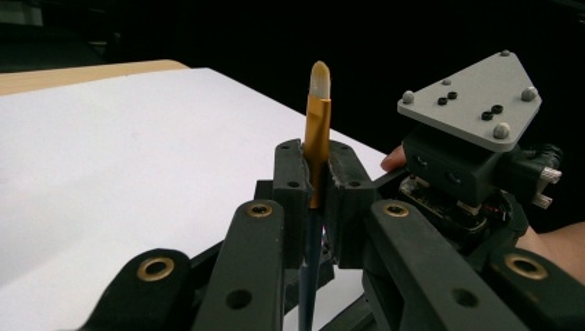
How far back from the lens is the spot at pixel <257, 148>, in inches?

About 16.5 in.

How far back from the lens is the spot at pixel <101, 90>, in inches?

About 16.4 in.

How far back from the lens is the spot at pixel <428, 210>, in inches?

About 6.1 in.

